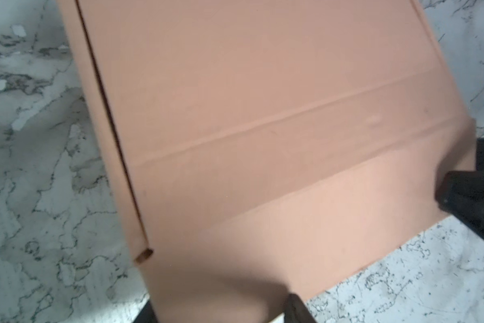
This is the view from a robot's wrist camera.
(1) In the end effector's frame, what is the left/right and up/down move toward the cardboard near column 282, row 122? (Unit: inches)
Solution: You'd move 0.8 inches right and 2.2 inches up.
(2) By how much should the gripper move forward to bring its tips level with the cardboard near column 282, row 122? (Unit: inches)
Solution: 0.9 inches in the pointing direction.
